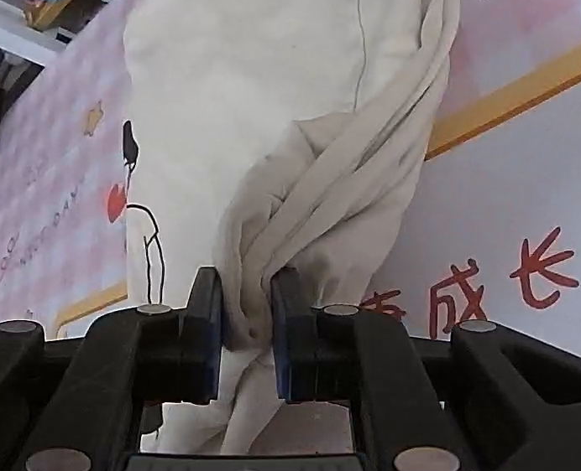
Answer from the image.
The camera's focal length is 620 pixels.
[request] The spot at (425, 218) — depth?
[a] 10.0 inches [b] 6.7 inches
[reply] a
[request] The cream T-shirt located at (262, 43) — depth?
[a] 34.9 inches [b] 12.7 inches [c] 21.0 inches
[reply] b
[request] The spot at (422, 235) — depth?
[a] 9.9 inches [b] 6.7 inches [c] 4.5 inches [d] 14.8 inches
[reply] a
